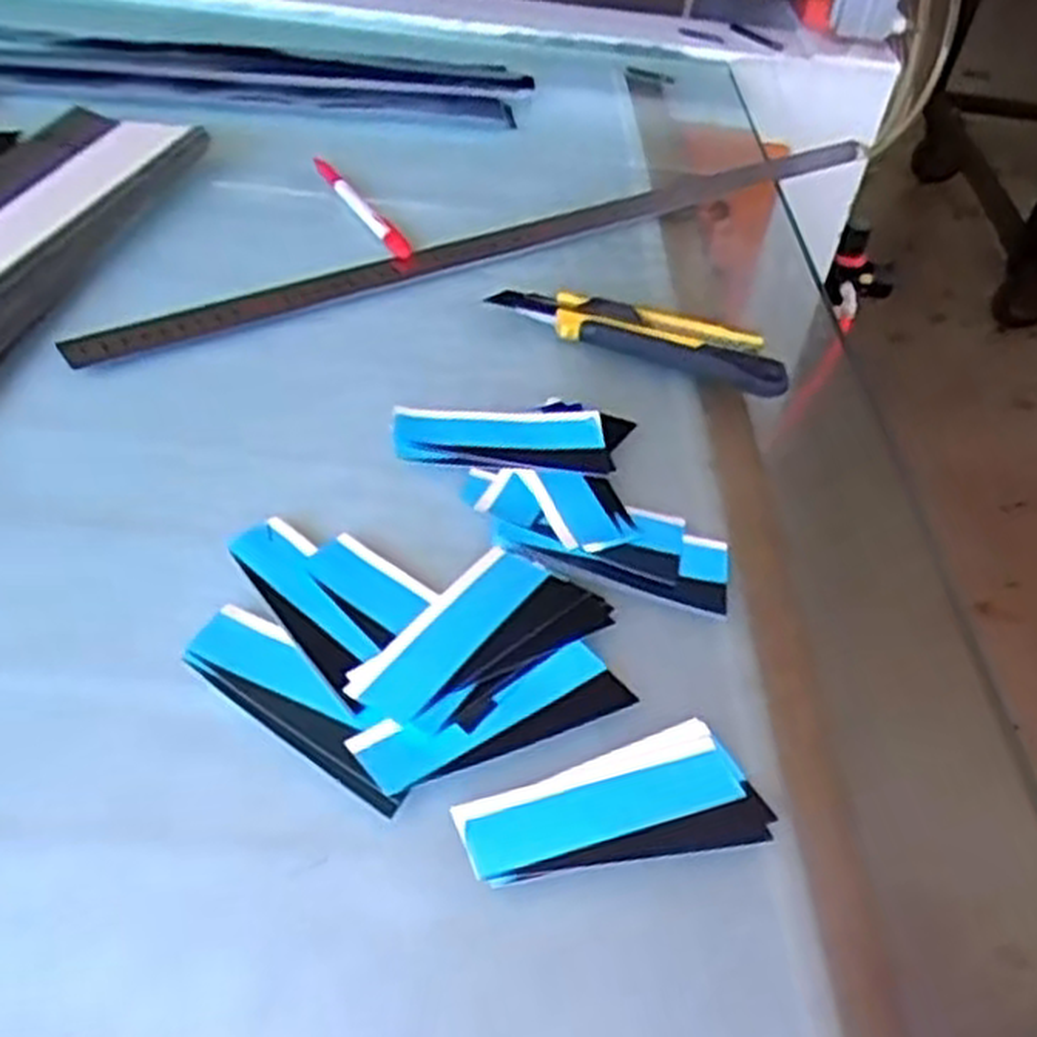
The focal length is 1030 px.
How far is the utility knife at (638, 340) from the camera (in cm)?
54.5
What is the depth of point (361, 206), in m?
0.621
